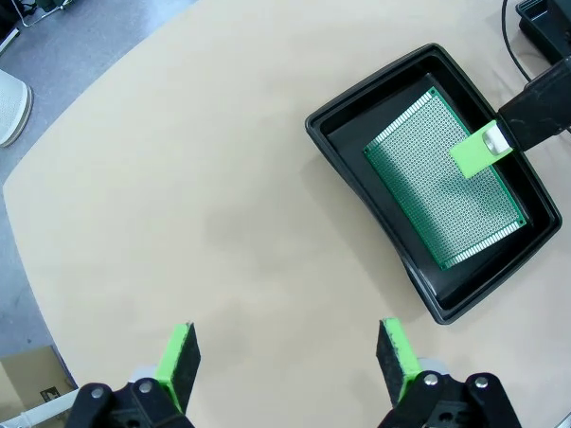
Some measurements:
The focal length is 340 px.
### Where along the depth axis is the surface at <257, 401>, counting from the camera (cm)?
25.9 centimetres from the camera.

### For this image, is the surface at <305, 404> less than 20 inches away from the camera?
yes

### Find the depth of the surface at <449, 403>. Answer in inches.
3.4 inches or so.

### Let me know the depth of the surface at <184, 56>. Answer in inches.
The depth is 12.1 inches.

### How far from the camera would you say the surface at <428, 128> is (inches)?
8.9 inches from the camera.

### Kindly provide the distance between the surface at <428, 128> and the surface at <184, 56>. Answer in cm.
I'd say 23.9 centimetres.

